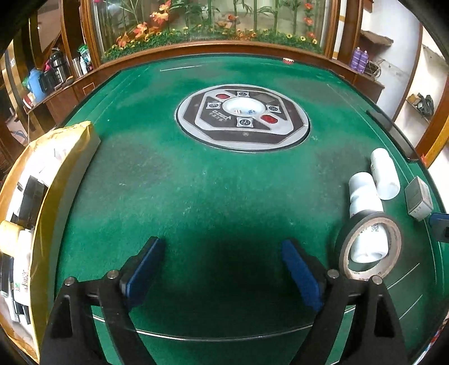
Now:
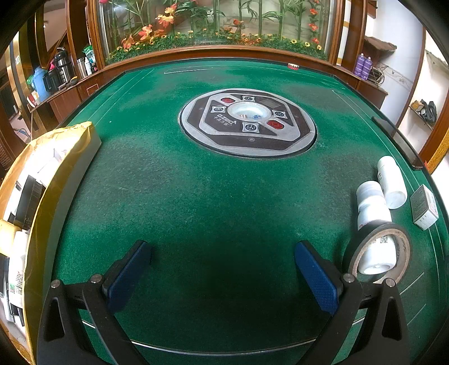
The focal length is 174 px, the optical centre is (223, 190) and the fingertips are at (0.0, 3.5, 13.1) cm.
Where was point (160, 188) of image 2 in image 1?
[159, 182]
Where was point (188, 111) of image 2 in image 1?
[184, 108]
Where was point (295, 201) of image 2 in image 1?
[288, 192]
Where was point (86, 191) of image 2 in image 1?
[87, 188]
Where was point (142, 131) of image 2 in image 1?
[140, 128]
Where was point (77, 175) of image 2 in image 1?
[78, 172]
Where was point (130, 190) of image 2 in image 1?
[130, 185]
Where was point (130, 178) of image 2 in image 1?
[130, 173]
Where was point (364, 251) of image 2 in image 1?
[354, 239]
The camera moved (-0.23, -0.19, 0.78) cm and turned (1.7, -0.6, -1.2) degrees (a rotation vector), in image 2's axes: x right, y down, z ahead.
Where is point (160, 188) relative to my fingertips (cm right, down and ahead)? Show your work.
In image 1: (159, 182)
Lens distortion: small
With the camera's turn undone = (159, 182) rotated by (-1.7, 0.6, 1.2) degrees = (161, 186)
Disparity in y = 186 - 188 = -2 px, too small to triangulate
Depth by eye ≈ 14.6 cm
Right of the camera ≈ -5.6 cm
Down from the camera ≈ -0.2 cm
From the fingertips = (right, down, depth) - fingertips = (-5.6, -0.2, 14.6) - (0.0, 3.5, 13.1) = (-5.6, -3.7, 1.5) cm
Between the fingers? no
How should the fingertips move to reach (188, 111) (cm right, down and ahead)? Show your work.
In image 1: (184, 108)
Lens distortion: too large to triangulate
Depth by eye ≈ 22.7 cm
Right of the camera ≈ -5.1 cm
Down from the camera ≈ -11.3 cm
From the fingertips = (right, down, depth) - fingertips = (-5.1, -11.3, 22.7) - (0.0, 3.5, 13.1) = (-5.1, -14.8, 9.6) cm
Between the fingers? no
